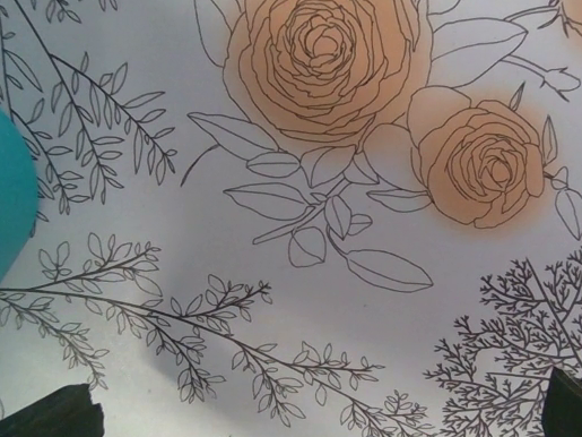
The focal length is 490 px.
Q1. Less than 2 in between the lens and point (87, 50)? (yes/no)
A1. No

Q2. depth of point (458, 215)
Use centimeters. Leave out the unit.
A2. 10.4

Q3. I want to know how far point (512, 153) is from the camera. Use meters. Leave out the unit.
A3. 0.101

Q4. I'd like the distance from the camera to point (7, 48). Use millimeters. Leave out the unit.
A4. 103

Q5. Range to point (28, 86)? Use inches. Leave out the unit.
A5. 4.1

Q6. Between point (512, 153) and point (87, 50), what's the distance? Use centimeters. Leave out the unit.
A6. 9.1

